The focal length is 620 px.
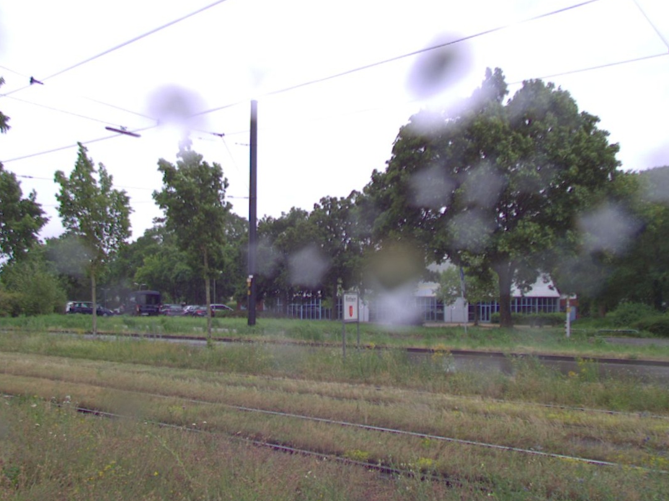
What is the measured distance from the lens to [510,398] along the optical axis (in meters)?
9.71

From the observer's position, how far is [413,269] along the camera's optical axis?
3527 cm

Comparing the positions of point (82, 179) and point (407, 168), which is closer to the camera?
point (82, 179)

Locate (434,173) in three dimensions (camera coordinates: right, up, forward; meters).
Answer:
(4.74, 3.55, 30.54)

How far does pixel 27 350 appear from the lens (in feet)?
60.7

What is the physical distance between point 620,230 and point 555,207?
5631 millimetres

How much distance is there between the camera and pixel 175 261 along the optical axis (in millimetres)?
74859

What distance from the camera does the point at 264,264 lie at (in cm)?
5178

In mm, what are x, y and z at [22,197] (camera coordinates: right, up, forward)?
(-12553, 2065, 24188)

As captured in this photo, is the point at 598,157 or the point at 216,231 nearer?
the point at 216,231

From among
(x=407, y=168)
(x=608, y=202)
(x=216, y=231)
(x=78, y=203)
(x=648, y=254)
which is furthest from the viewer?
(x=648, y=254)

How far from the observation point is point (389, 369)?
12390 mm

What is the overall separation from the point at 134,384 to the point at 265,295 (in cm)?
4786

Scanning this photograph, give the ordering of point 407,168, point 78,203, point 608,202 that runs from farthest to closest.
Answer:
point 407,168 → point 608,202 → point 78,203

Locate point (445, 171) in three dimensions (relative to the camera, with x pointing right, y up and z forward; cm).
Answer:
(502, 350, 2917)

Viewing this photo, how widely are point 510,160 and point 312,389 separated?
19.2m

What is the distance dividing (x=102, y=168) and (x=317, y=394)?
1343 centimetres

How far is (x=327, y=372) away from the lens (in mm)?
12780

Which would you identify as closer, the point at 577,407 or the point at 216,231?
the point at 577,407

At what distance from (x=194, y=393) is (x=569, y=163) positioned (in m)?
22.6

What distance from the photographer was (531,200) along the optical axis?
101 feet

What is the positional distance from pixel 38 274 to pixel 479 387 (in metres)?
45.8

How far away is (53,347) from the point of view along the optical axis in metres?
18.8
